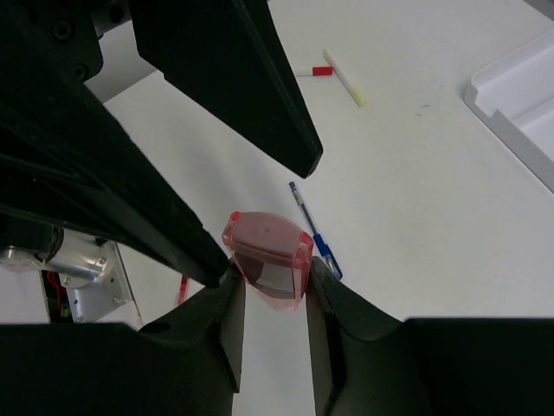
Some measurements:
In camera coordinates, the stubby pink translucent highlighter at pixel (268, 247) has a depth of 0.094 meters.
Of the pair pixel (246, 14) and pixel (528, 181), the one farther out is pixel (528, 181).
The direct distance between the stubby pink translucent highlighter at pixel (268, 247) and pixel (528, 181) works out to 0.429 meters.
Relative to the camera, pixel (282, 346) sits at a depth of 0.400 meters.
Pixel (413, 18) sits 0.526 meters from the camera.
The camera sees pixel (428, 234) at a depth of 0.407 meters.
